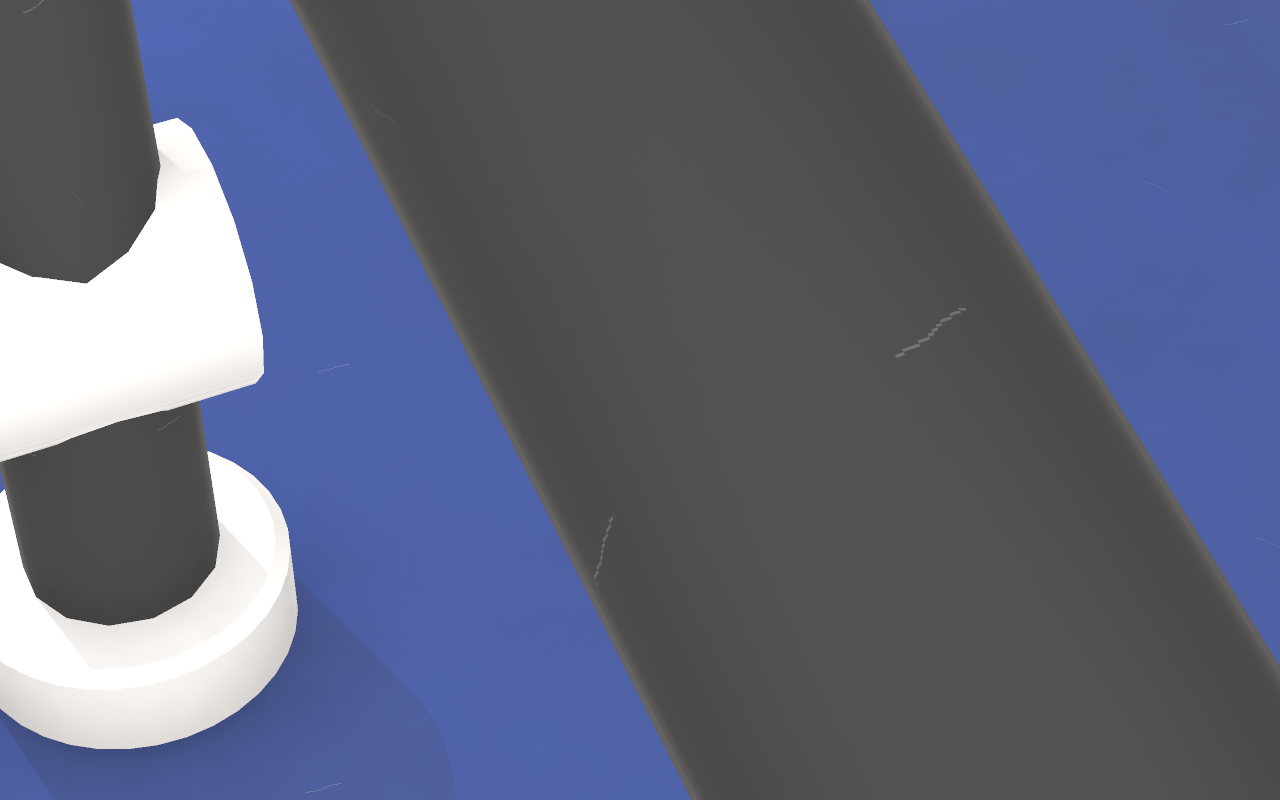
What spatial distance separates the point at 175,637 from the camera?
734mm

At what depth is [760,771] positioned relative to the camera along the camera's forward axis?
239 mm

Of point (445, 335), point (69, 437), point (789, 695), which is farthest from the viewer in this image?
point (445, 335)

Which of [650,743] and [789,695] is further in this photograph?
[650,743]

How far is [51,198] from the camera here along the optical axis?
0.63m

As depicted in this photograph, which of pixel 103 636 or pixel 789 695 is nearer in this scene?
pixel 789 695

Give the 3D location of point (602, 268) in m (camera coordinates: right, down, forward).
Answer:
(-0.004, -0.013, 0.253)

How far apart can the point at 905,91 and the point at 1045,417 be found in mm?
41

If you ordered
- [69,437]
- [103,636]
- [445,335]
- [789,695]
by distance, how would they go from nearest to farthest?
[789,695], [69,437], [103,636], [445,335]

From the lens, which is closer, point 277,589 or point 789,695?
point 789,695

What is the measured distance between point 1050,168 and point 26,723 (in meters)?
0.41

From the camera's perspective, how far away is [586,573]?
0.26 m

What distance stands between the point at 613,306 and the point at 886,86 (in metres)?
0.04

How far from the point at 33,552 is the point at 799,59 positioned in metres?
0.51

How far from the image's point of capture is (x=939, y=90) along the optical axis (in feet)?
3.18

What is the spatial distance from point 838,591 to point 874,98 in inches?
2.15

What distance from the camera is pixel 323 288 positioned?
2.917ft

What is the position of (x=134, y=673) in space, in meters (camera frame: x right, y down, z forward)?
(-0.140, 0.076, 0.727)

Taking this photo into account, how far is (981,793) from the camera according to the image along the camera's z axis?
22.7cm

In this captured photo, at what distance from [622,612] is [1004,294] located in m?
0.05

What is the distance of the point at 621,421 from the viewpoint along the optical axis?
250 millimetres

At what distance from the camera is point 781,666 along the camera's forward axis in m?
0.24

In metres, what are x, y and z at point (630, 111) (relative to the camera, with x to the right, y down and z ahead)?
(-0.001, -0.028, 0.256)
